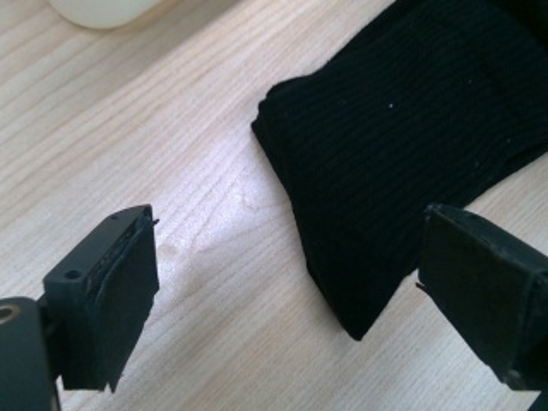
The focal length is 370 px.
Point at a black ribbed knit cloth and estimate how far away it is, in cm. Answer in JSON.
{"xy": [468, 81], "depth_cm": 14.6}
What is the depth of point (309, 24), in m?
0.175
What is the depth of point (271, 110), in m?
0.144
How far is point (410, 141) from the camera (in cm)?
14.1
